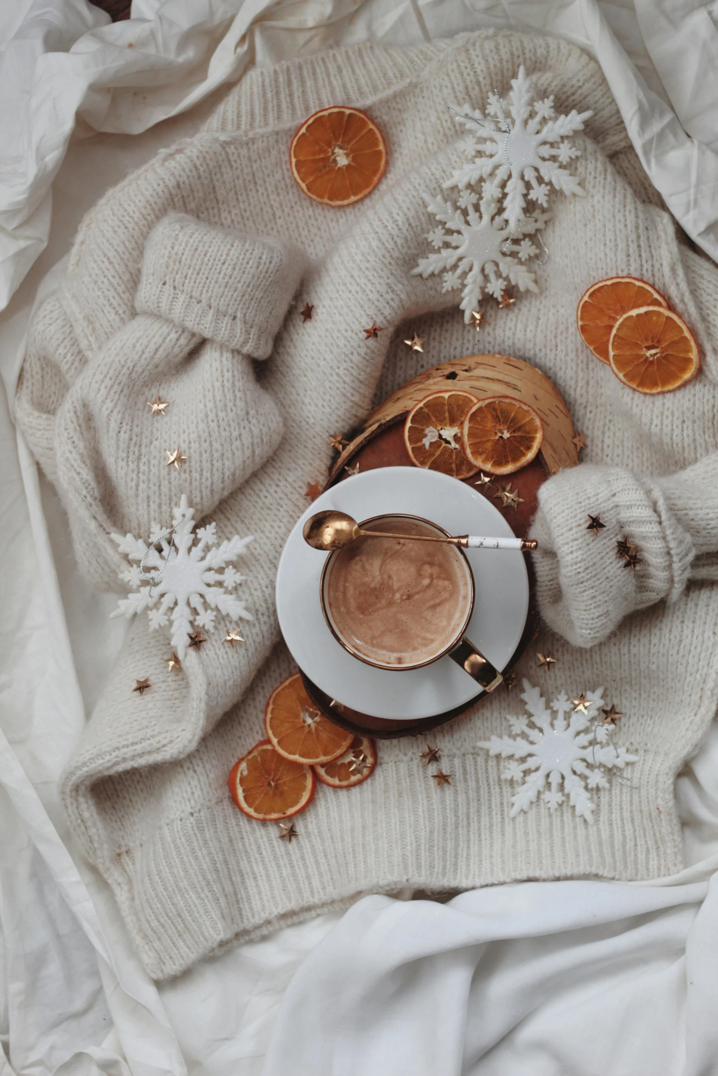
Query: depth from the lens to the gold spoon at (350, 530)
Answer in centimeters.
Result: Close to 70 cm.
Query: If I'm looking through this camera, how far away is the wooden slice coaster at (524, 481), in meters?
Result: 0.76 m from the camera.
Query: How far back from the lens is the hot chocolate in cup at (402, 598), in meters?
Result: Roughly 0.72 m from the viewpoint.
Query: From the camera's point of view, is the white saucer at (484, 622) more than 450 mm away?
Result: Yes
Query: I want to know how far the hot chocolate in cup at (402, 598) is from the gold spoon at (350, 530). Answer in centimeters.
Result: Estimated: 5 cm.
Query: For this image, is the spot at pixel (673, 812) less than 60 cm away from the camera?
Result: No
